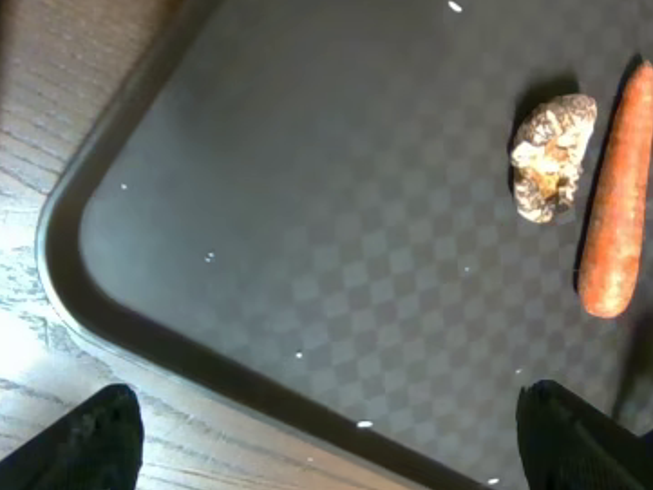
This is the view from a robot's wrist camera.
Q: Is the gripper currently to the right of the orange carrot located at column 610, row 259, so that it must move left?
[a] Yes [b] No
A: b
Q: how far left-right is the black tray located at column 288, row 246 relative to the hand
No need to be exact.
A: Left: 20 mm
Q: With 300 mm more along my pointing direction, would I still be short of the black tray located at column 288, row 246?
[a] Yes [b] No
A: b
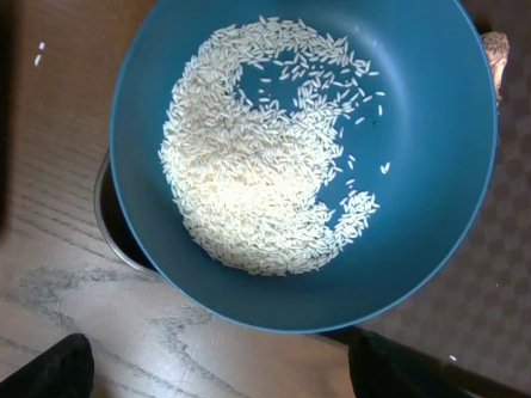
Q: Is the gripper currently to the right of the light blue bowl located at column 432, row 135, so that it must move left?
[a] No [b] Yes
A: a
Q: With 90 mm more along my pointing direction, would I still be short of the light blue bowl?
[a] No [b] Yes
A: b
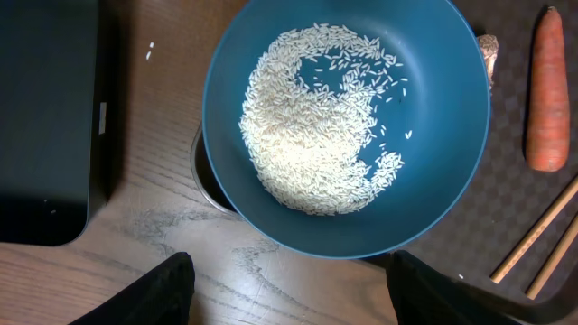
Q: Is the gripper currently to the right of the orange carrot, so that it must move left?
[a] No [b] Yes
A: a
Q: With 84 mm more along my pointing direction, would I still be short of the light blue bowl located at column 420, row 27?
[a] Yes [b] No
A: a
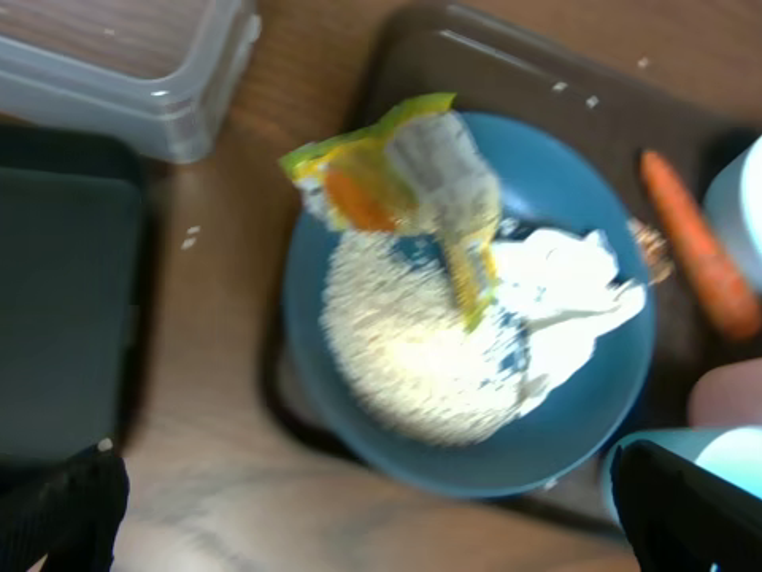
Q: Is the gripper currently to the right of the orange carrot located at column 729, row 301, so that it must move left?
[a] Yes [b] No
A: b
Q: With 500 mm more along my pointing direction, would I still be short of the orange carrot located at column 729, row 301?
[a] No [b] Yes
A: a
